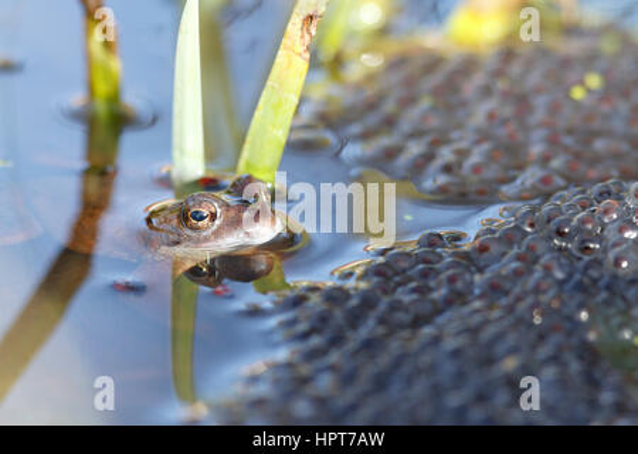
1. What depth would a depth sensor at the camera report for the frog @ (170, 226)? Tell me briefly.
Approximately 224 millimeters.
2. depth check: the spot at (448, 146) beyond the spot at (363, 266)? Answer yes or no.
Yes.
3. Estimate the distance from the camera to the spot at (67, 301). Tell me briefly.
211 millimeters from the camera.
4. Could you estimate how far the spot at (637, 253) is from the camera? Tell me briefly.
207 millimeters, roughly.
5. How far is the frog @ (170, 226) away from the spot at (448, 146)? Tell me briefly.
Roughly 70 millimeters.
